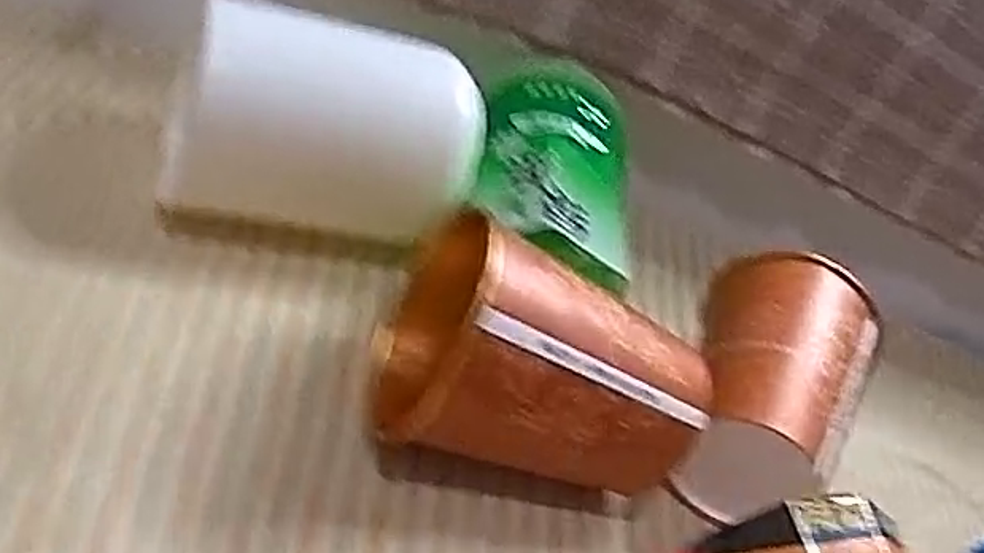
the smaller copper-orange paper cup @ 503,358 max extent: 10.0 centimetres
the smaller copper-orange paper cup @ 503,358_width: 6.0 centimetres
the smaller copper-orange paper cup @ 503,358 depth estimate: 25.7 centimetres
straight-line distance the smaller copper-orange paper cup @ 503,358 to the green labelled cup @ 555,164: 10.1 centimetres
